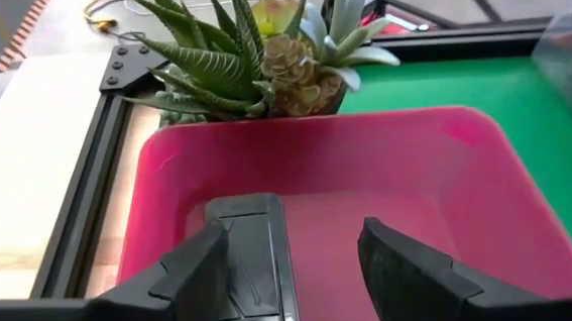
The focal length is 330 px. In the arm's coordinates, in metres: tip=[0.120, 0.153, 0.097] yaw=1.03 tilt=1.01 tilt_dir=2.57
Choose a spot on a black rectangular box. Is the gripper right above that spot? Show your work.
Black rectangular box: pixel (254, 266)
Going straight down, the gripper lands at: (288, 254)
Offset right in the picture ~ -0.013 m
Offset up in the picture ~ -0.004 m
Picture right, in the arm's axes = (cos(yaw), sin(yaw)) = (cos(1.03), sin(1.03)) = (0.515, 0.857)
Picture up, in the arm's axes = (-sin(yaw), cos(yaw)) = (-0.857, 0.515)
Move = offset right * picture right + offset up * picture up = -0.013 * (0.515, 0.857) + (-0.004) * (-0.857, 0.515) = (-0.003, -0.013) m
Target = tip + move = (0.120, 0.153) + (-0.003, -0.013) = (0.117, 0.140) m
Distance to move = sqrt((-0.003)**2 + (-0.013)**2) = 0.013 m
Lined up (within 0.02 m)? 0.013 < 0.02, so yes
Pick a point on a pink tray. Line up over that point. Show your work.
Pink tray: pixel (501, 176)
Going straight down, the gripper lands at: (288, 254)
Offset right in the picture ~ 0.117 m
Offset up in the picture ~ 0.054 m
Picture right, in the arm's axes = (cos(yaw), sin(yaw)) = (cos(1.03), sin(1.03)) = (0.515, 0.857)
Picture up, in the arm's axes = (-sin(yaw), cos(yaw)) = (-0.857, 0.515)
Move = offset right * picture right + offset up * picture up = 0.117 * (0.515, 0.857) + 0.054 * (-0.857, 0.515) = (0.014, 0.128) m
Target = tip + move = (0.120, 0.153) + (0.014, 0.128) = (0.134, 0.281) m
Distance to move = sqrt(0.014**2 + 0.128**2) = 0.129 m
Lined up to begin with (within 0.02 m)? 0.129 >= 0.02, so no
